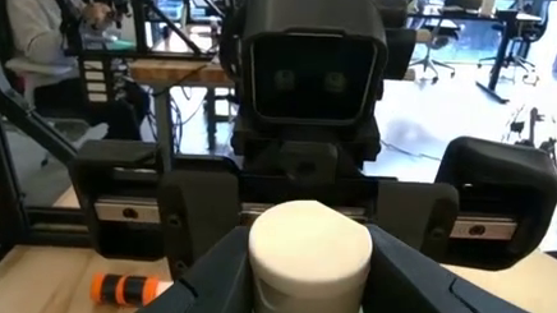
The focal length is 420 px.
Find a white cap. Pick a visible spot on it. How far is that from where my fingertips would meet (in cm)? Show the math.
Where the fingertips would meet: at (314, 247), depth ≈ 10.9 cm
White cap: at (308, 243), depth ≈ 8.9 cm
Ahead = object depth − fingertip depth = 8.9 − 10.9 = -2.0 cm
Right of the fingertips ≈ -0.3 cm
Down from the fingertips ≈ -0.4 cm
Total distance = √(ahead² + right² + down²) = √((-2.0)² + (-0.3)² + (-0.4)²) = 2.1 cm
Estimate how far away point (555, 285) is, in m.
0.458
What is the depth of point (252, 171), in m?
0.169
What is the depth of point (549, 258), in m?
0.474
